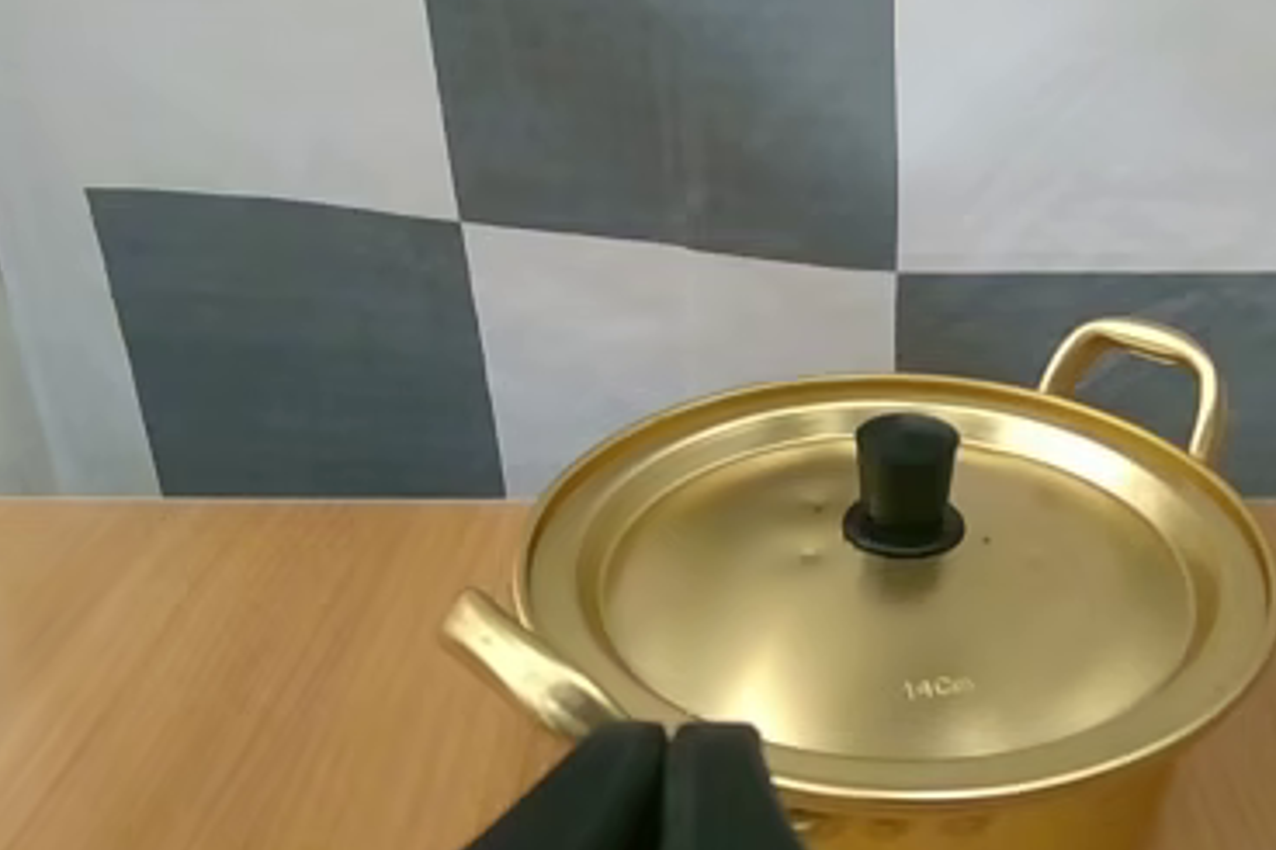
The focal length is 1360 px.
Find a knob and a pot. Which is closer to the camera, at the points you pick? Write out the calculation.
Knob: pixel (899, 480), depth ~ 29.3 cm
Pot: pixel (899, 803), depth ~ 23.7 cm
Compare the depths: 23.7 < 29.3
Closer to the camera: pot
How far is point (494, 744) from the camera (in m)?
0.356
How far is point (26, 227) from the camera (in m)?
0.517
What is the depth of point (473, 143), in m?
0.461
